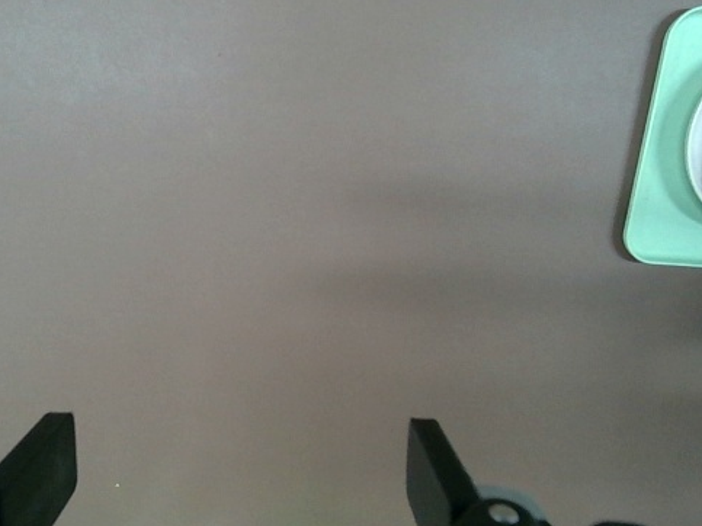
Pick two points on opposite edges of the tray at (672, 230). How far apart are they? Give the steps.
True size ≈ 26.0 cm
Edge pixels: (680, 16), (680, 265)
Size in the image = 265 - 16 = 249 px
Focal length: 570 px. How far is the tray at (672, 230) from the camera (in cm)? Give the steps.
Depth = focal length · true size / size in the image = 570 · 26.0 / 249 = 59.5 cm
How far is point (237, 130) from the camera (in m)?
0.587
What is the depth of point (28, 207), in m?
0.601
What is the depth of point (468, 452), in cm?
66.5
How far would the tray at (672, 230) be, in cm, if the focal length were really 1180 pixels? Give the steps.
Depth = focal length · true size / size in the image = 1180 · 26.0 / 249 = 123.2 cm
